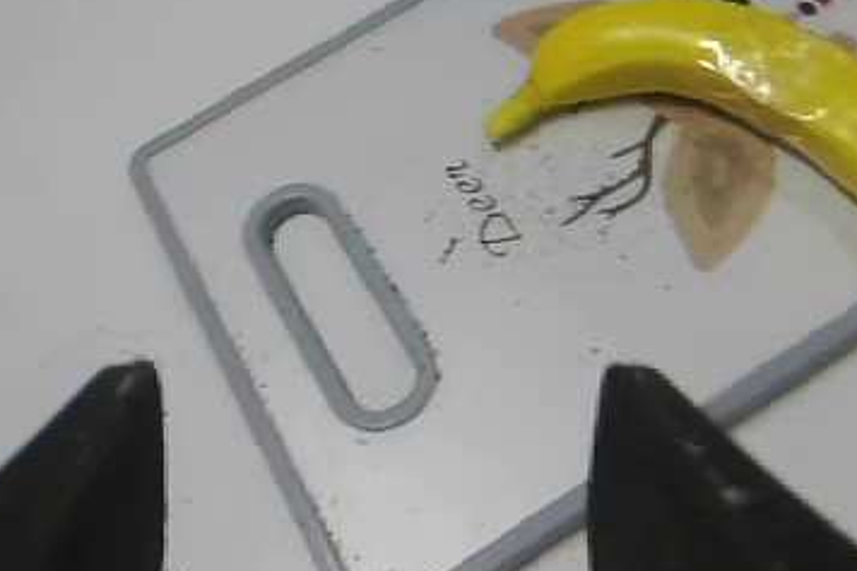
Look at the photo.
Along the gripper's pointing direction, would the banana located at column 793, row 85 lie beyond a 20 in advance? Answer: No
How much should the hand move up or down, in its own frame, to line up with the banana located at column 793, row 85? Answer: Down 2.0 in
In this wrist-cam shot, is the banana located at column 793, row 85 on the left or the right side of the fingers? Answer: right
